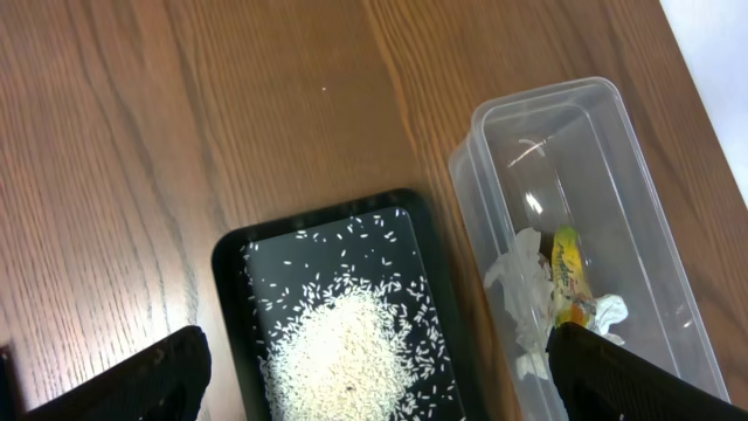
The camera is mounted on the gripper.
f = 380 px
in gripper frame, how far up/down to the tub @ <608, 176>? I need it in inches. The up/down offset of the tub @ <608, 176> from the tool axis, in gripper coordinates, is 1.8 in down.
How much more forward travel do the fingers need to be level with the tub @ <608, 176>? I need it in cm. Still 24.3 cm.
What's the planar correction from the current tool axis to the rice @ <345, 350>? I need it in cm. It's 2.8 cm to the left and 19.1 cm down in the gripper's frame.
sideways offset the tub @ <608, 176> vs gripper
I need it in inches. About 8.1 in to the right.
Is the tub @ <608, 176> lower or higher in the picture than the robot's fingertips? The tub @ <608, 176> is higher in the picture.
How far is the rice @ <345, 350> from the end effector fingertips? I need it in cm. 26.5 cm from the fingertips.
